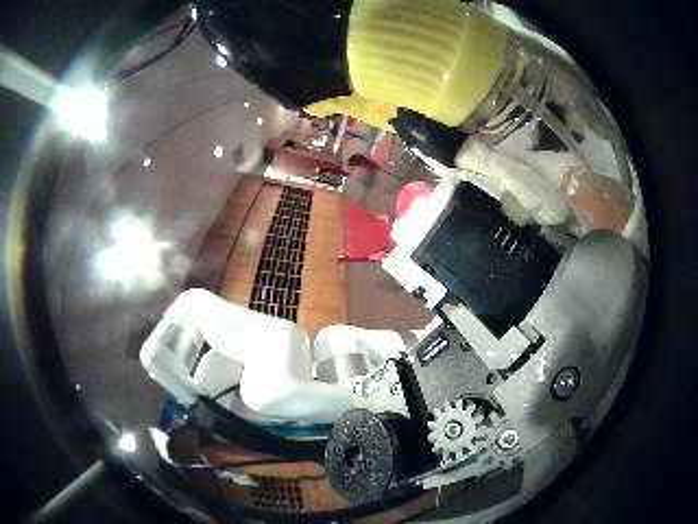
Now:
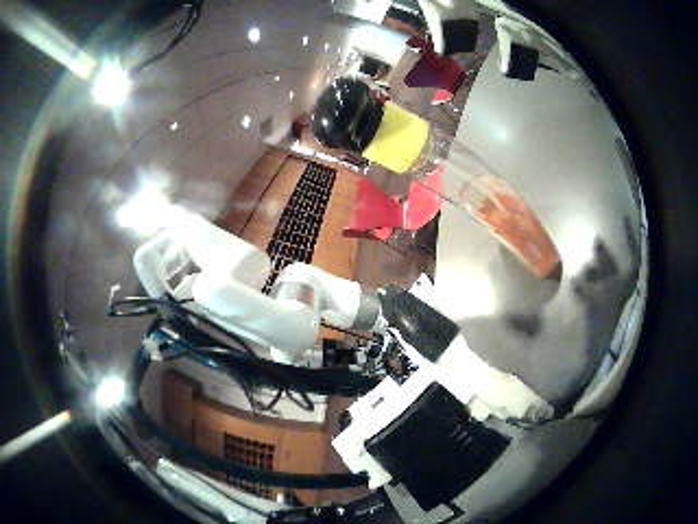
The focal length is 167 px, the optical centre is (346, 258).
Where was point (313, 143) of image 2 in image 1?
[284, 168]
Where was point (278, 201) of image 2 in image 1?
[258, 230]
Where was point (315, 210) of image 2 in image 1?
[297, 235]
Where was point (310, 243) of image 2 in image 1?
[297, 269]
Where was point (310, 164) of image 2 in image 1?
[286, 189]
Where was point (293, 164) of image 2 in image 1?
[268, 191]
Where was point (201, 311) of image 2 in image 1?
[263, 415]
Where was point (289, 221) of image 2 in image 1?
[272, 249]
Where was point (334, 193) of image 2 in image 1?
[314, 215]
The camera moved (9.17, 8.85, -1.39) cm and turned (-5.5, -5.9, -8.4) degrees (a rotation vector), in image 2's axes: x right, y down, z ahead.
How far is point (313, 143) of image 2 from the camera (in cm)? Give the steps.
Same point in image 1: (284, 168)
Lens distortion: too large to triangulate
Estimated depth: about 416.9 cm
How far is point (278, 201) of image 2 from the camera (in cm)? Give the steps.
Same point in image 1: (258, 230)
Lens distortion: small
Without the rotation = (258, 230) rotated by (5.5, 5.9, 8.4) degrees = (283, 204)
Shift in x = 283 - 278 = 5 px, too small to triangulate
Estimated depth: about 327.4 cm
